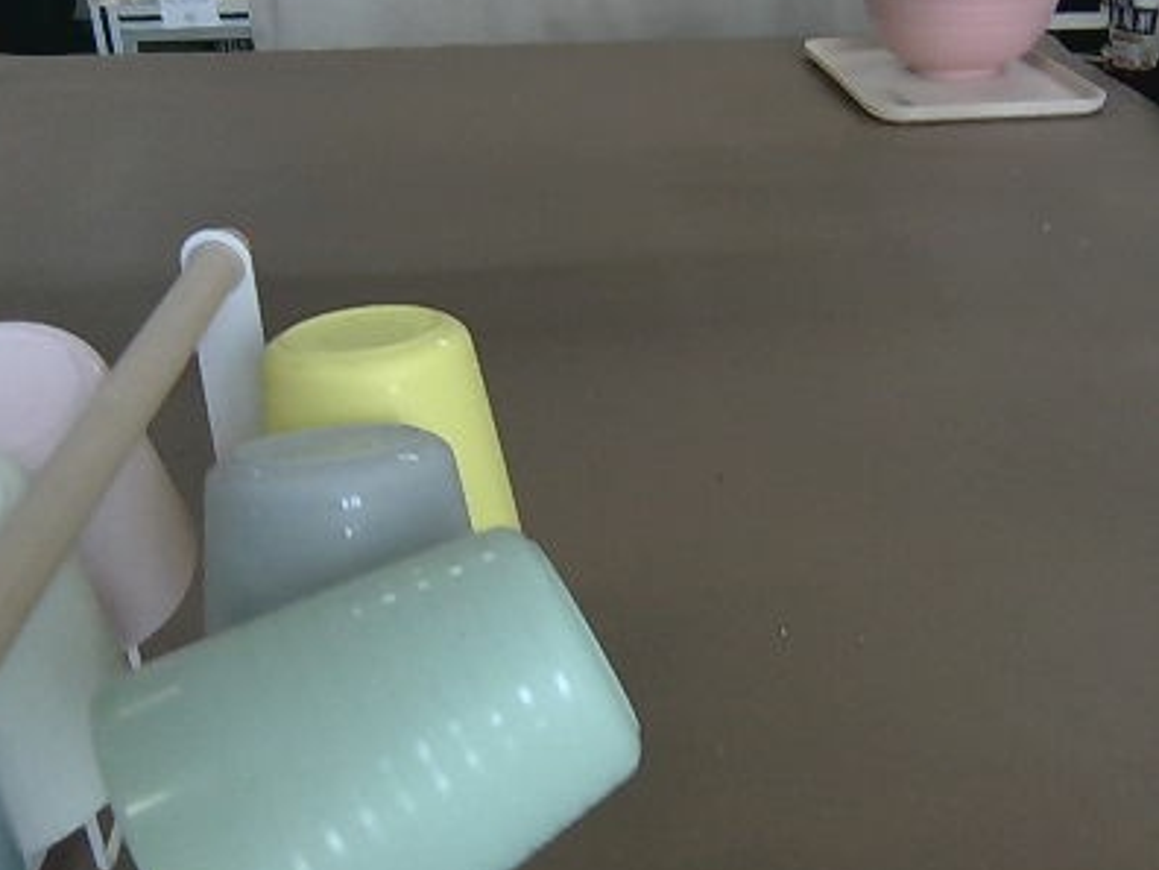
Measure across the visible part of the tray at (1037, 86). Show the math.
Actual size ≈ 21.3 cm
Opposite edges: (833, 77), (1104, 95)
Size in the image = √((1104 − 833)² + (95 − 77)²) = 272 px
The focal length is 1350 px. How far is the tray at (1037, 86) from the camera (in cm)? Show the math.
Distance = focal length × actual size / size in the image = 1350 × 21.3 / 272 = 105.7 cm
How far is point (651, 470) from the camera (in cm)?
58.9
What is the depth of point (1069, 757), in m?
0.43
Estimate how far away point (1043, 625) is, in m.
0.49
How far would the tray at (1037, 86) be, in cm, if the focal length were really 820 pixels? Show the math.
Distance = focal length × actual size / size in the image = 820 × 21.3 / 272 = 64.2 cm
